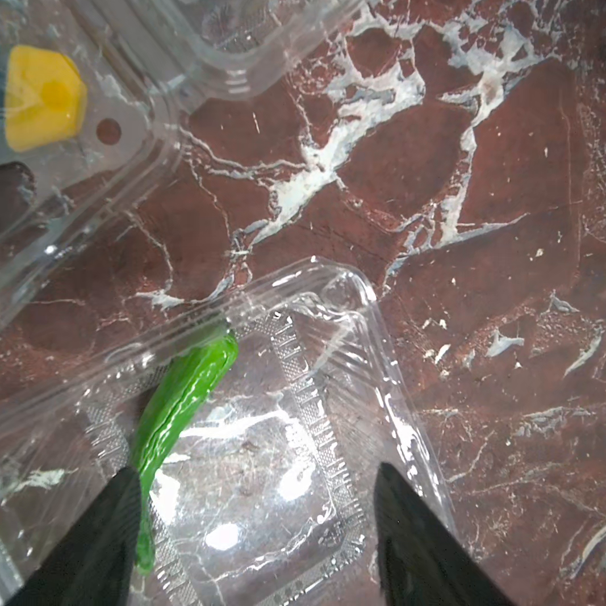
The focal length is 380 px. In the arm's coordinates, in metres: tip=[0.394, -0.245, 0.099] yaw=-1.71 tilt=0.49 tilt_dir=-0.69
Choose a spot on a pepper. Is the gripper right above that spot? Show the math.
Pepper: at (193, 373)
Where the gripper would land: (211, 384)
Offset right in the image: about -0.007 m
Offset up in the image: about 0.005 m
Image right, in the arm's axes = (cos(yaw), sin(yaw)) = (cos(-1.71), sin(-1.71)) = (-0.139, -0.990)
Image up, in the arm's axes = (-sin(yaw), cos(yaw)) = (0.990, -0.139)
Move = offset right * image right + offset up * image up = -0.007 * (-0.139, -0.990) + 0.005 * (0.990, -0.139) = (0.006, 0.006) m
Target = tip + move = (0.394, -0.245) + (0.006, 0.006) = (0.400, -0.239) m
Distance to move = sqrt(0.006^2 + 0.006^2) = 0.008 m
Lined up (within 0.02 m)? 0.008 < 0.02, so yes
